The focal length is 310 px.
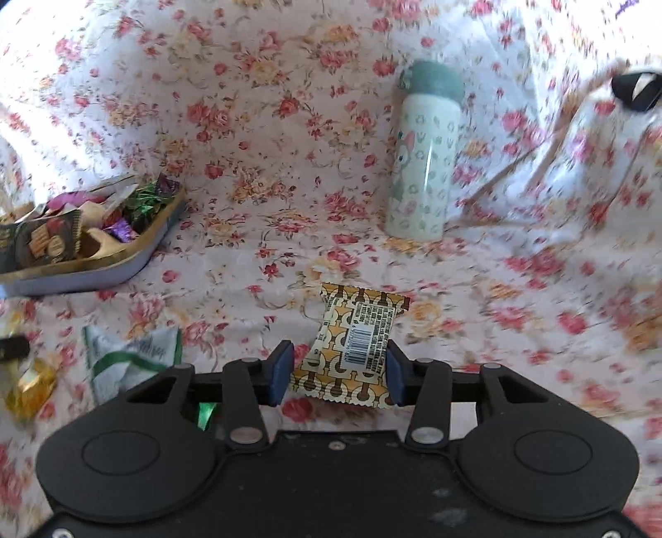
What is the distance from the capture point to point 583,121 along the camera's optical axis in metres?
0.199

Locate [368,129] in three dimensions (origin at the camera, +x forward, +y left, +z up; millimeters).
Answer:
(330, -34, 165)

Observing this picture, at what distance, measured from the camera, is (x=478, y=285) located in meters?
0.229

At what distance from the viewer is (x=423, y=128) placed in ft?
0.862

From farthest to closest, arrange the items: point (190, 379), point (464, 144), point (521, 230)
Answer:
1. point (464, 144)
2. point (521, 230)
3. point (190, 379)

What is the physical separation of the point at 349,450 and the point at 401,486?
0.013 m

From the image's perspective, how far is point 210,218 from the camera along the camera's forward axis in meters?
0.318

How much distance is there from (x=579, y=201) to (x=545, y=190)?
0.039 m

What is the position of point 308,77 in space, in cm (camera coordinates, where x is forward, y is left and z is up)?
(27.6, 3.3, 20.3)

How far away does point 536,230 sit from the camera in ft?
0.832

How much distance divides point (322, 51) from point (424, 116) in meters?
0.120

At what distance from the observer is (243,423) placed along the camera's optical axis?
0.191 feet

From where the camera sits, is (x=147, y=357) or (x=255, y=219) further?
(x=255, y=219)

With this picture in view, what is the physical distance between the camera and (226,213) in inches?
12.96

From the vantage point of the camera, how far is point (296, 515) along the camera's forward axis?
0.037m

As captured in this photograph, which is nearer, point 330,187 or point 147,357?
point 147,357

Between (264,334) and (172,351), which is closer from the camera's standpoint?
(172,351)

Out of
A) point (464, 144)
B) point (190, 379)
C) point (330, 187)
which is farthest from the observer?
point (330, 187)

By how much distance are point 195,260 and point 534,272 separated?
0.304 metres

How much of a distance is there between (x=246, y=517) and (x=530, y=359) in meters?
0.193

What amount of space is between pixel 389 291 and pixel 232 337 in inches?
4.51

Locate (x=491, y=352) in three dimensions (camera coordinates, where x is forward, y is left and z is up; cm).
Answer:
(17.4, -9.7, -5.1)

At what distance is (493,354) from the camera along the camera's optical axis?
173 millimetres
